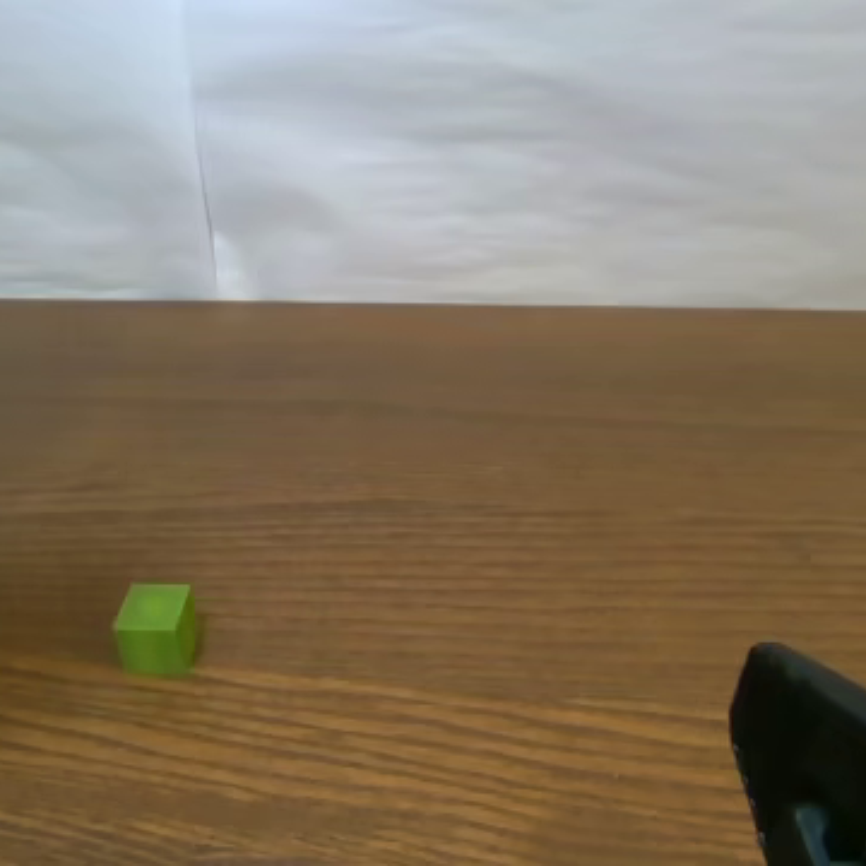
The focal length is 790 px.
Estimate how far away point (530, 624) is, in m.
0.344
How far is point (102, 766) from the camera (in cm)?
29.0
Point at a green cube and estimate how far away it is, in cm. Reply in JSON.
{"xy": [159, 624], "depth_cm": 32.2}
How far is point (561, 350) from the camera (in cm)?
56.7
